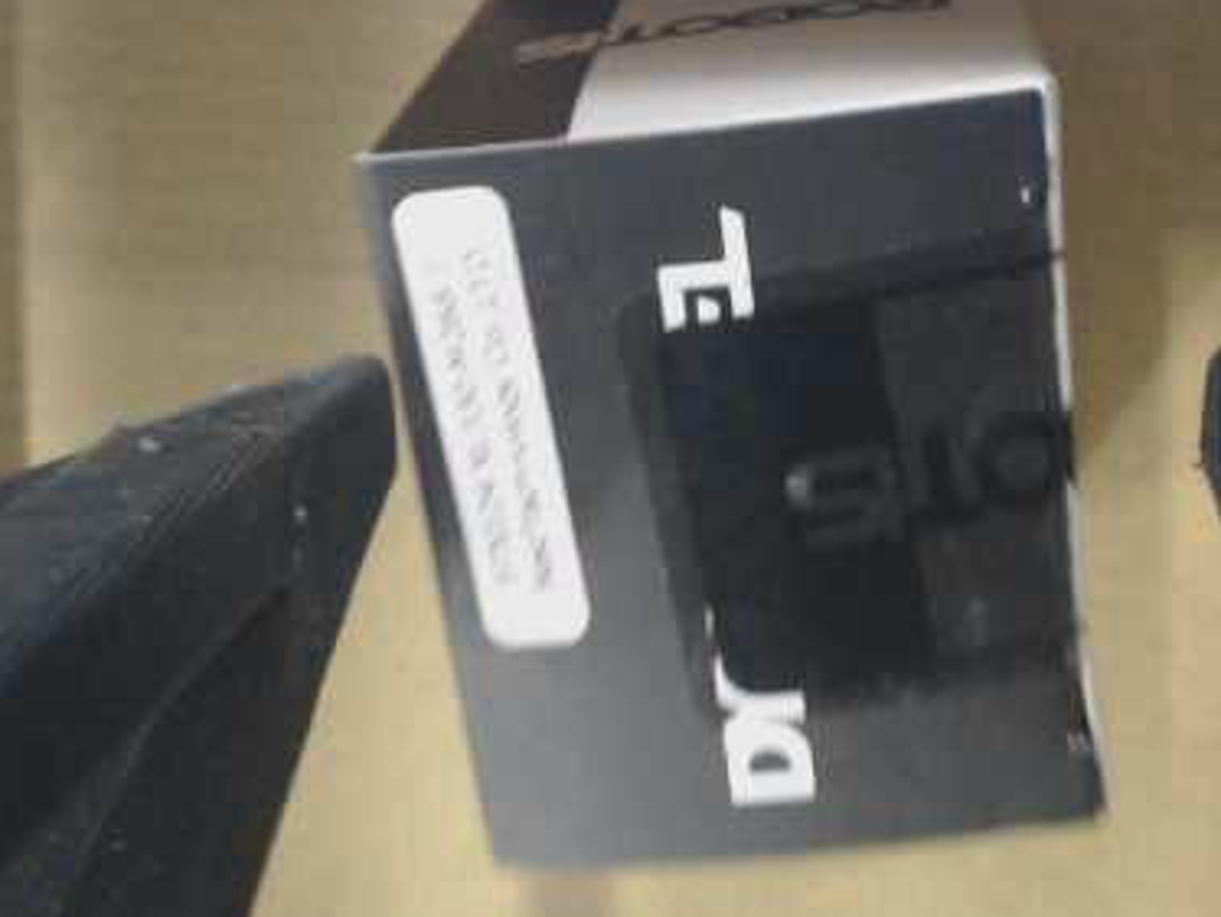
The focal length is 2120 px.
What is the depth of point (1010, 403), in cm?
14.9
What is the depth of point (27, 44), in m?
0.199
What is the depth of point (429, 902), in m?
0.232
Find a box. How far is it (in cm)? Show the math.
Pixel: (713, 233)
Edges: (416, 449), (1065, 377)
Apparent size = √((1065 − 416)² + (449 − 377)²) = 653 px
Actual size ≈ 4.7 cm
Distance = focal length × actual size / apparent size = 2120 × 4.7 / 653 = 15.3 cm
